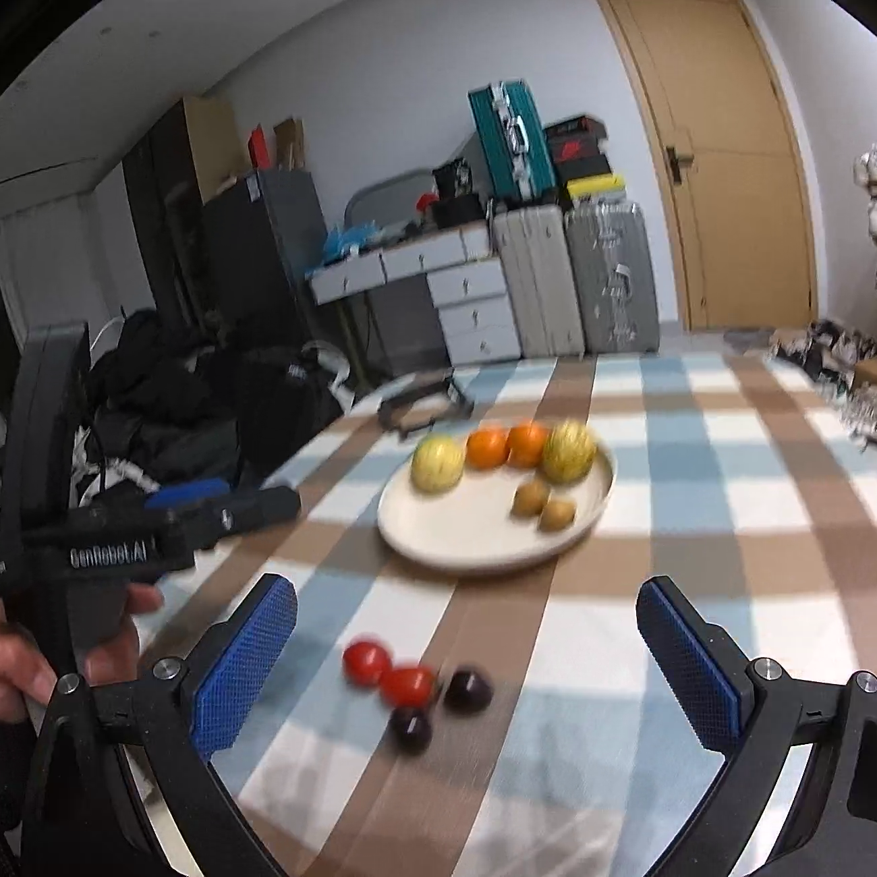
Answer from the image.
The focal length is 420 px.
> Hey, can you tell me if the lumpy yellow fruit at 438,464 is wider than 2 centimeters?
yes
> When the oval tomato at 366,659 is moved over to the shallow cream plate at 460,531, does it end up farther from the camera or closer to it?
farther
> Using the oval tomato at 366,659 as the baseline, is the lumpy yellow fruit at 438,464 farther from the camera or closer to it?
farther
> If the lumpy yellow fruit at 438,464 were slid to the oval tomato at 366,659, which way would it move in the image, down or up?
down
